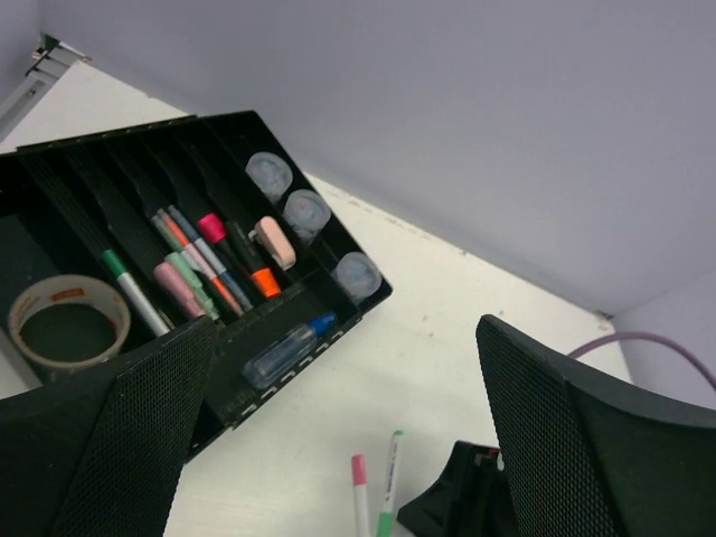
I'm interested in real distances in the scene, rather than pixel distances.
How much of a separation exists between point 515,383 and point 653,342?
1004mm

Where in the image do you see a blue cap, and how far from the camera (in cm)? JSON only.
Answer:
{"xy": [323, 324], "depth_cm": 51.4}

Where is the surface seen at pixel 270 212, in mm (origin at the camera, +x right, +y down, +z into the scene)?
(-118, -75, 545)

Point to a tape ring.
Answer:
(67, 324)

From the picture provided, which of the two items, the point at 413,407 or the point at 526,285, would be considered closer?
the point at 413,407

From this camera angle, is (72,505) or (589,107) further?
(589,107)

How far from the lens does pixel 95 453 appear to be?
8.2cm

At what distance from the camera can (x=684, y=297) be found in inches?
35.77

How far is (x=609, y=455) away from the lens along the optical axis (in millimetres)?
72

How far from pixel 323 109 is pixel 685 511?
0.63m

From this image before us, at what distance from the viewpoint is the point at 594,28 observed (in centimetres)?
51.6

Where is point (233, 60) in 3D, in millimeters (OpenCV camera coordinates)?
(-175, -280, 574)

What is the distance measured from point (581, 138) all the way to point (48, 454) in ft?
2.35

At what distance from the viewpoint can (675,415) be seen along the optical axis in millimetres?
65

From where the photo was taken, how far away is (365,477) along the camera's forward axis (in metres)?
0.47

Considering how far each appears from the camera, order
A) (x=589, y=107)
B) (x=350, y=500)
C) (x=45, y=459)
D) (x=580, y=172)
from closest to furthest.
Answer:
1. (x=45, y=459)
2. (x=350, y=500)
3. (x=589, y=107)
4. (x=580, y=172)

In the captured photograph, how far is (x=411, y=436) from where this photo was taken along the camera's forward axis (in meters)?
0.54

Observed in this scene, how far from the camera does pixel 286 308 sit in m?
0.52

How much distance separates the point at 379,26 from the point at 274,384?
1.427ft
